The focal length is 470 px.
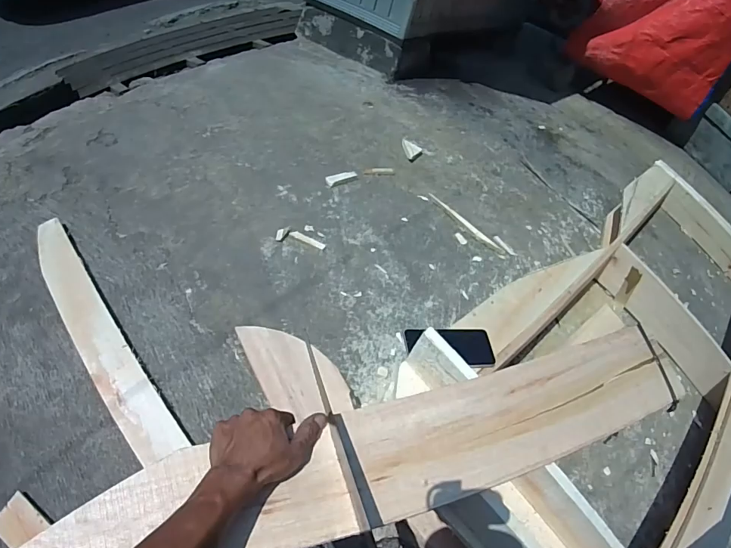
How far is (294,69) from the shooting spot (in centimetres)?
177.5

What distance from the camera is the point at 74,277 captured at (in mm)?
904

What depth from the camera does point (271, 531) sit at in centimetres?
44.3

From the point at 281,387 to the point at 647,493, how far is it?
0.886 m

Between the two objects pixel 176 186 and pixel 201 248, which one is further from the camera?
pixel 176 186

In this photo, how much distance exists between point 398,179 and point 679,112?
1892 millimetres

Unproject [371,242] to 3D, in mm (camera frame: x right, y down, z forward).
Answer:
(15, -80, 1174)

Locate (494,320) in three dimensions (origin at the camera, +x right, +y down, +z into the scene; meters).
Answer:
(0.247, 0.085, 0.863)

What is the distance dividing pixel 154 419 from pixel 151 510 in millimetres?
353

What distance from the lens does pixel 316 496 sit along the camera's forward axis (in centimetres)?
47.9

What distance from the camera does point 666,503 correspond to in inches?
33.85

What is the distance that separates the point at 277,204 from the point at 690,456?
1301 mm

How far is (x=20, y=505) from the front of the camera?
578 mm

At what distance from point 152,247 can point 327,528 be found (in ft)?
2.715

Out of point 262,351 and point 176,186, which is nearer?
point 262,351

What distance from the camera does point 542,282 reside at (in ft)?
3.237

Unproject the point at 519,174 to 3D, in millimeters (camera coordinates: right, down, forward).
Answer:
(536, -359, 1542)

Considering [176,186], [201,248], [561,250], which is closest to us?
[201,248]

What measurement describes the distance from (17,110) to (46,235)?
1030mm

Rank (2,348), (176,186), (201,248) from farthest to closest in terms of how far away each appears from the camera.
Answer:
(176,186), (201,248), (2,348)

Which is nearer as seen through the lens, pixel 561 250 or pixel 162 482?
pixel 162 482

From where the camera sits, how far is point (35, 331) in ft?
2.713

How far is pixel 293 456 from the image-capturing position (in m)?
0.475
